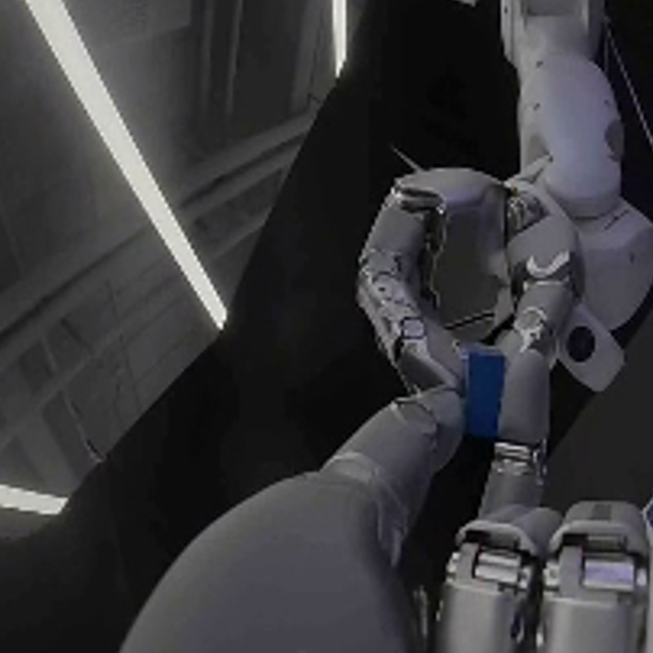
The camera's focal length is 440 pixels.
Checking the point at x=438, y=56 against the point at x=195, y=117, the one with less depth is the point at x=438, y=56.
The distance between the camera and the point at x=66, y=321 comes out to 218 cm.
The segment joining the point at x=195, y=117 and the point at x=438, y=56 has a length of 168 cm.
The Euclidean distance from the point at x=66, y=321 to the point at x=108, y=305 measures 25 cm.
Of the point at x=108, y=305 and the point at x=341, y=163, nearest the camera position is the point at x=341, y=163.
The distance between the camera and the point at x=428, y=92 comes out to 123 cm.
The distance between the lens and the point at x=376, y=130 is 130 cm.
